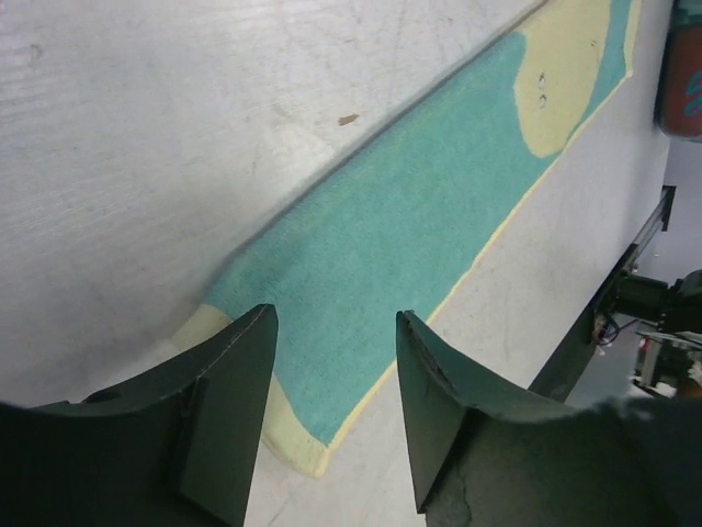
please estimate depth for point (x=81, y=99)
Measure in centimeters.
~11.9 centimeters

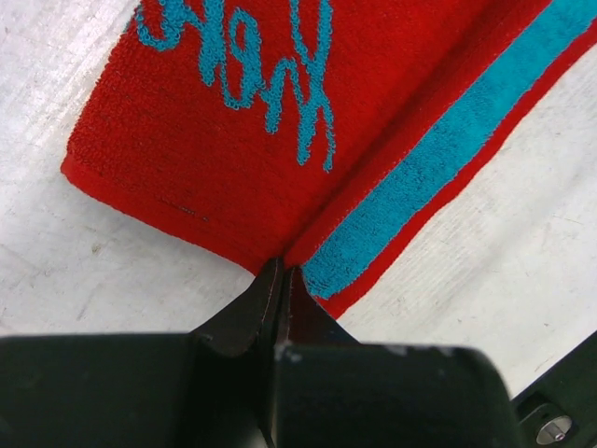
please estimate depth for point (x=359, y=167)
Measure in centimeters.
~14.2 centimeters

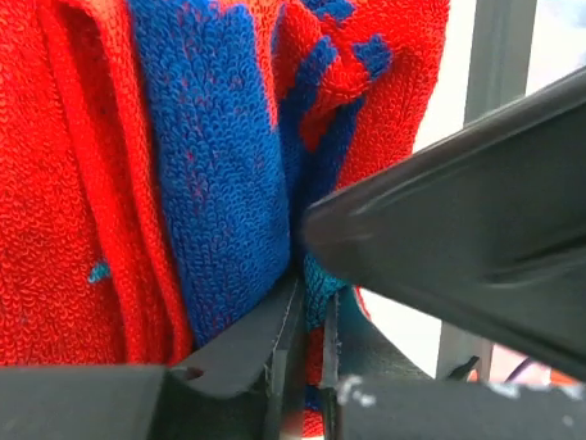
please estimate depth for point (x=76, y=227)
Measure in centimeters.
~10.0 centimeters

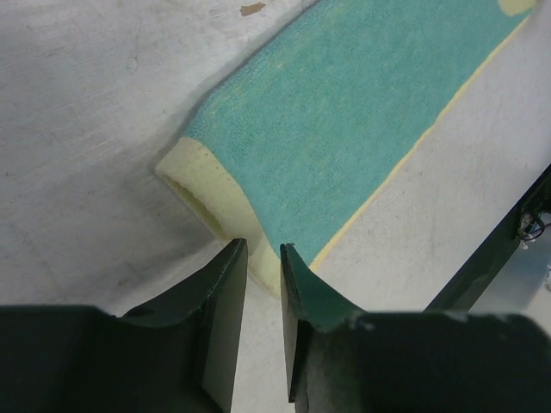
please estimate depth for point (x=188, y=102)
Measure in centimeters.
~13.2 centimeters

